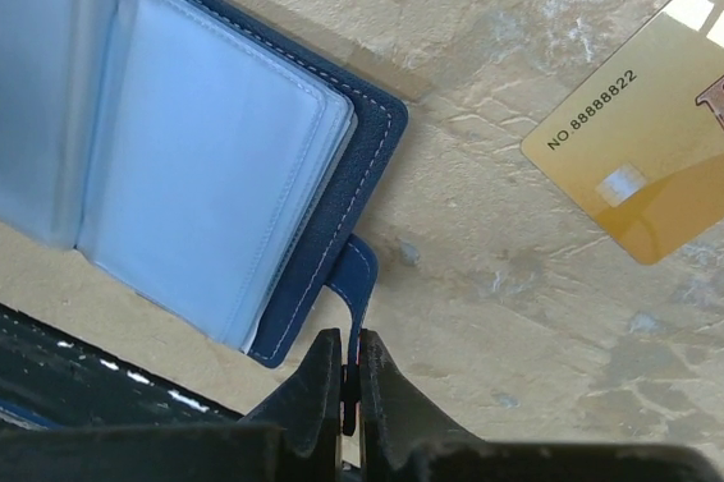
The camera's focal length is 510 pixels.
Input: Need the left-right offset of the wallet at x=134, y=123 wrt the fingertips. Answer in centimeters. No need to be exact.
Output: My estimate is 6 cm to the left.
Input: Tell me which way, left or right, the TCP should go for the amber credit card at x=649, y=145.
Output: It's right for the amber credit card at x=649, y=145.
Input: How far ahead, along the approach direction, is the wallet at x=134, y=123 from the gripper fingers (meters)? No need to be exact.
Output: 0.04 m in the pointing direction.
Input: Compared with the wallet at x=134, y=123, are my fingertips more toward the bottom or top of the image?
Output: The fingertips are closer to the bottom edge than the wallet at x=134, y=123.
